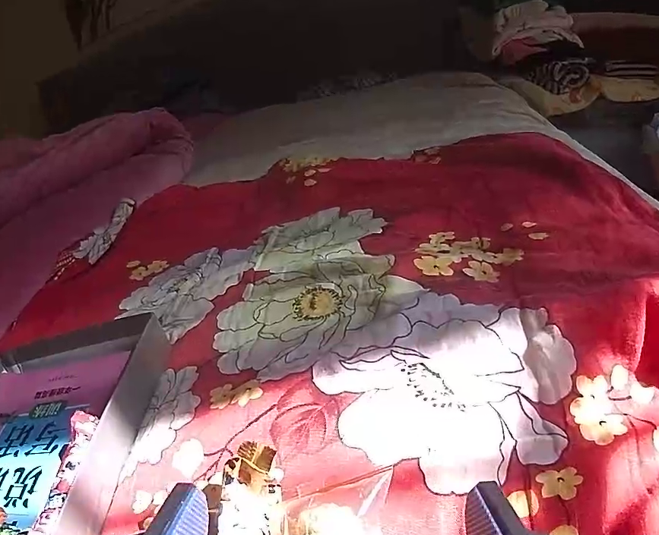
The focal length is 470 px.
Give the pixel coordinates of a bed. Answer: (497, 307)
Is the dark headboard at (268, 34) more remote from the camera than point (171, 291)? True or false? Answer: true
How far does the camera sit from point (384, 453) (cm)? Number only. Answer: 21
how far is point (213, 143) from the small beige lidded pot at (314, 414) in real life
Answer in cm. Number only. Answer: not in the image
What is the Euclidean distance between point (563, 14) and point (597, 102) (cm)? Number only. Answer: 35
